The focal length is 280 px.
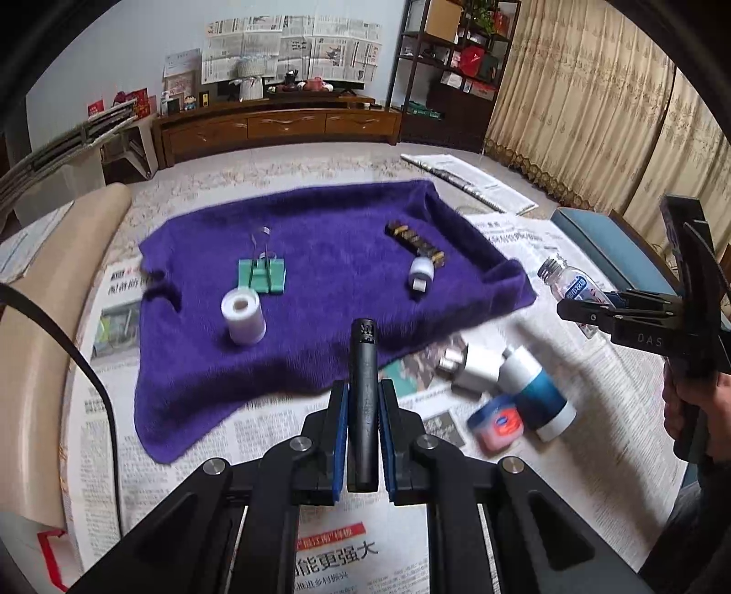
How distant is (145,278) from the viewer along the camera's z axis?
9.13 inches

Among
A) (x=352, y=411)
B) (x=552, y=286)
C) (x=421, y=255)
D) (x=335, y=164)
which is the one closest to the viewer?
(x=352, y=411)

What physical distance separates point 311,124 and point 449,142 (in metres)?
1.343

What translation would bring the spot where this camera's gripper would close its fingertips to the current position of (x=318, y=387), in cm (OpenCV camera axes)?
(-2.8, 1.1, 4.9)

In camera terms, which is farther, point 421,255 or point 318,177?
point 318,177

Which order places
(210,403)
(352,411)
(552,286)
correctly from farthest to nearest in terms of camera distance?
(552,286) > (210,403) > (352,411)

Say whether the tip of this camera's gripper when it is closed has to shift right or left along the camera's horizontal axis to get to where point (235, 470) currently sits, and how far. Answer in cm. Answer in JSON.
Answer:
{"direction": "left", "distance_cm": 3.6}

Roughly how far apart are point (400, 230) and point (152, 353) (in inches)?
10.65

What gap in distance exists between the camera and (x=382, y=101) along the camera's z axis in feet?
6.390

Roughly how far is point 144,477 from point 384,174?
52.3 centimetres

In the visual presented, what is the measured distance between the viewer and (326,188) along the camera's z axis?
1.014ft

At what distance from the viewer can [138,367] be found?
17.2 centimetres

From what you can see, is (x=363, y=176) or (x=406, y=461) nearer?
(x=406, y=461)

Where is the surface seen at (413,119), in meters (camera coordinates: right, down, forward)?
(0.438, -1.670, 1.896)

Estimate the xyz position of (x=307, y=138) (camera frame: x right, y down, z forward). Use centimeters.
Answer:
(-38.7, -130.7, 171.3)

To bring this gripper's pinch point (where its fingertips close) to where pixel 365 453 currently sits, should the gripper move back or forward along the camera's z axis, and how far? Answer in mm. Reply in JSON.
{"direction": "back", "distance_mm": 33}

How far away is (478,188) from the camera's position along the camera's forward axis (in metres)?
0.482

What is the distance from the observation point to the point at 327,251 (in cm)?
27.7

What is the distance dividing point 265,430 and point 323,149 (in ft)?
6.463

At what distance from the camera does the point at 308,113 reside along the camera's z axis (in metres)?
1.557

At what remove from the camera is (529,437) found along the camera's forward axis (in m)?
0.180

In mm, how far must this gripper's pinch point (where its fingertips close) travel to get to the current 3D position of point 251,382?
75

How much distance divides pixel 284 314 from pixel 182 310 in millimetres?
94

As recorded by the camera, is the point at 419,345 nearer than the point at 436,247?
Yes

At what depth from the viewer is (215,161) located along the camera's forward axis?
146.1cm

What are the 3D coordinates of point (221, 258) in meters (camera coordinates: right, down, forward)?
(-0.140, -0.060, 0.252)

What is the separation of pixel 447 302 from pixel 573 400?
0.545ft
